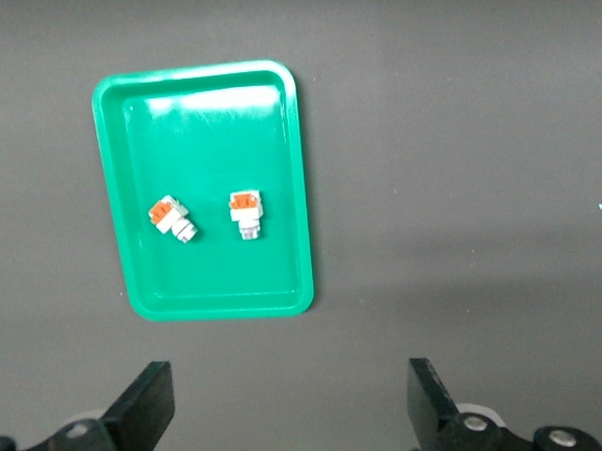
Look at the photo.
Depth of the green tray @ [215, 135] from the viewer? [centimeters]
55 centimetres.
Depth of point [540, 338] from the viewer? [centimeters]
55 centimetres.
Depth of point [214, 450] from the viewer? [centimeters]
65 centimetres.
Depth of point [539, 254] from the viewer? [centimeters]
52 centimetres.
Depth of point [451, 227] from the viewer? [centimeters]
53 centimetres.
